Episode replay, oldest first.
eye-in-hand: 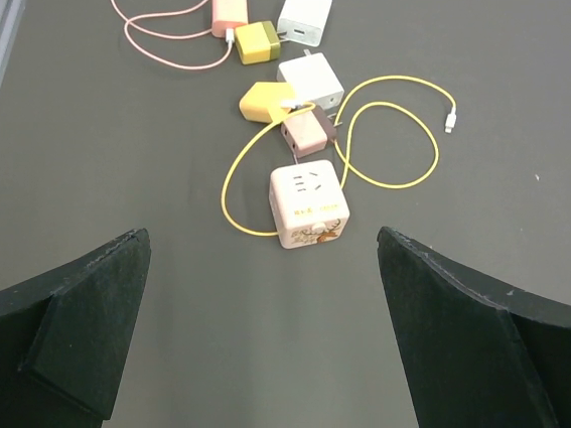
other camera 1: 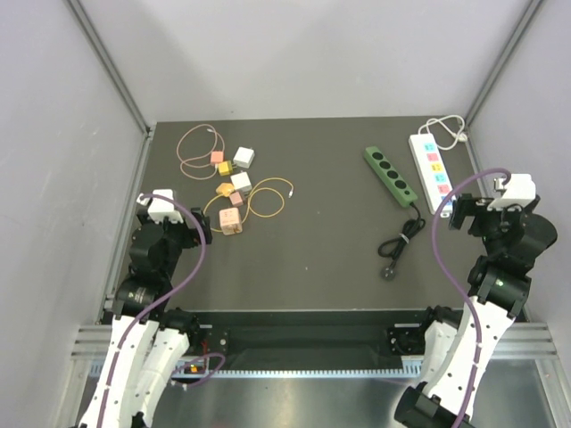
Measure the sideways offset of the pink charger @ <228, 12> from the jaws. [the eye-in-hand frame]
Estimate: 4.0 centimeters to the left.
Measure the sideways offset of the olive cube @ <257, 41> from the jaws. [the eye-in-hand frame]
About 0.7 centimeters to the left.
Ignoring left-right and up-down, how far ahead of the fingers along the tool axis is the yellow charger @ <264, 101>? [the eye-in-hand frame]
24.0 centimeters along the approach axis.
